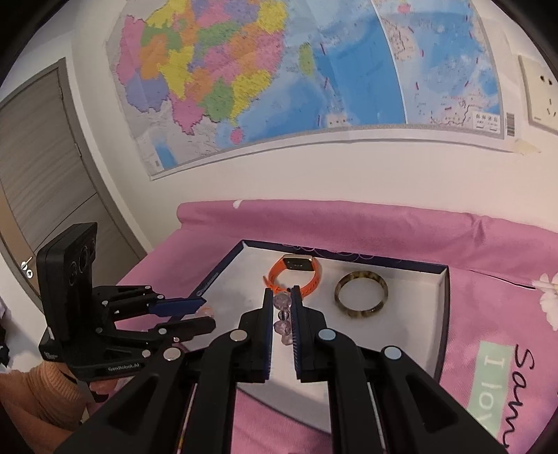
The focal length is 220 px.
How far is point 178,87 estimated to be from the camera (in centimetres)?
32.6

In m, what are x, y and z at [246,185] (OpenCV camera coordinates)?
(-0.069, -0.113, 0.419)

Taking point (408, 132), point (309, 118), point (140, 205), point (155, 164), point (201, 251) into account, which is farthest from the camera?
point (140, 205)

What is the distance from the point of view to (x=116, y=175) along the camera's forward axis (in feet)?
3.060

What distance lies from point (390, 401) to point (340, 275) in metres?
0.211

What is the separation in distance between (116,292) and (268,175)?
11.91 inches

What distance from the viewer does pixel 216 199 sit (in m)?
0.506

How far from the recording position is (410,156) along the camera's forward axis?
0.712ft

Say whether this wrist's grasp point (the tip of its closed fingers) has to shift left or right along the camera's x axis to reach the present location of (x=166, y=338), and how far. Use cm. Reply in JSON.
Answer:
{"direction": "left", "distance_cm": 9.2}

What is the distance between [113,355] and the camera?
0.105 metres

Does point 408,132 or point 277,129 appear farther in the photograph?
point 277,129

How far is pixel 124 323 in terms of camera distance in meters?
0.306

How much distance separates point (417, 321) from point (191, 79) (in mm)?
516

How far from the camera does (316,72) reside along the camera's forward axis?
20.7 centimetres

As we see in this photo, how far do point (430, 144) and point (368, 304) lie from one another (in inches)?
8.12

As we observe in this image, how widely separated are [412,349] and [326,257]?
0.153m

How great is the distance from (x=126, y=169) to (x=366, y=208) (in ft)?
3.367

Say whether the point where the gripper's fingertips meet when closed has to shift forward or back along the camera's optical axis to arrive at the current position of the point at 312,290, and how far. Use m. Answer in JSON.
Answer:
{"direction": "forward", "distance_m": 0.122}

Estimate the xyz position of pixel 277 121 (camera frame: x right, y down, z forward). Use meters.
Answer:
(-0.003, -0.182, 0.288)

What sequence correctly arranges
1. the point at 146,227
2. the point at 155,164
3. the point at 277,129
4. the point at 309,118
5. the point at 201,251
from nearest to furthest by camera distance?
the point at 309,118, the point at 277,129, the point at 201,251, the point at 155,164, the point at 146,227

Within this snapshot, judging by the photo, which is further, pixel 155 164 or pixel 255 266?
pixel 155 164

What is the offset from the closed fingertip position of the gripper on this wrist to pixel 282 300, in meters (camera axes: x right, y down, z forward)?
(0.000, 0.003, 0.012)

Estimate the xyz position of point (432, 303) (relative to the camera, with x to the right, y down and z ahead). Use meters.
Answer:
(0.166, 0.067, 0.182)

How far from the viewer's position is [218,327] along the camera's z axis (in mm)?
251

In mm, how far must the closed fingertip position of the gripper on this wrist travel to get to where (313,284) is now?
125

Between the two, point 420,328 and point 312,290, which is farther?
point 312,290

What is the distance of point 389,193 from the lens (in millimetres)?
267
